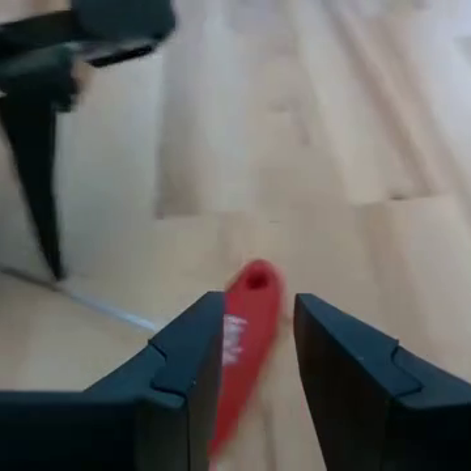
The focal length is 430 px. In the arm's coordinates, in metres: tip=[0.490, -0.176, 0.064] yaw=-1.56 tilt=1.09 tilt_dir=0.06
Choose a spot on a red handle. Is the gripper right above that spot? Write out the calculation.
Red handle: at (244, 326)
Spot straight below the gripper: (264, 384)
Offset right in the image ~ -0.006 m
Offset up in the image ~ 0.015 m
Image right, in the arm's axes = (cos(yaw), sin(yaw)) = (cos(-1.56), sin(-1.56)) = (0.011, -1.000)
Image up, in the arm's axes = (-sin(yaw), cos(yaw)) = (1.000, 0.011)
Move = offset right * image right + offset up * image up = -0.006 * (0.011, -1.000) + 0.015 * (1.000, 0.011) = (0.015, 0.006) m
New position = tip + move = (0.490, -0.176) + (0.015, 0.006) = (0.505, -0.170) m
Distance to move = sqrt(0.015**2 + 0.006**2) = 0.016 m
Lined up (within 0.02 m)? 0.016 < 0.02, so yes
